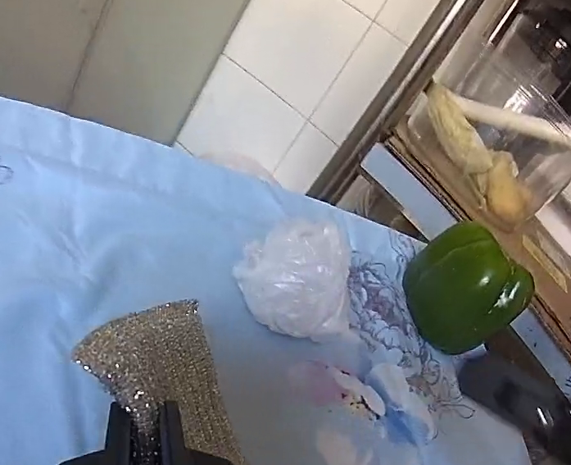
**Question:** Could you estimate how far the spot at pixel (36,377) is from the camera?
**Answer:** 16.4 cm

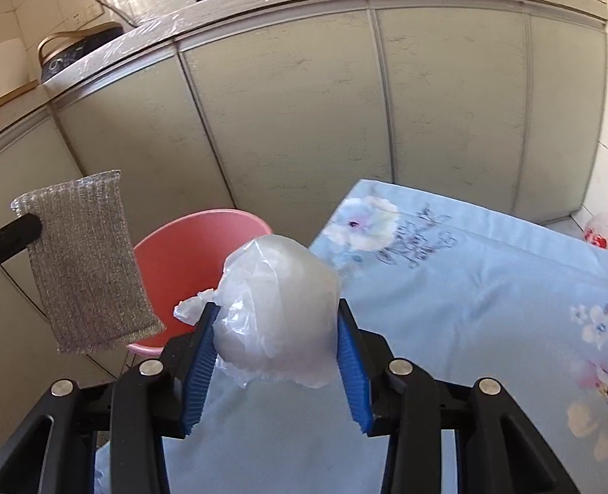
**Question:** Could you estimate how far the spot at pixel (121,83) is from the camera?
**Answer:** 52.0 cm

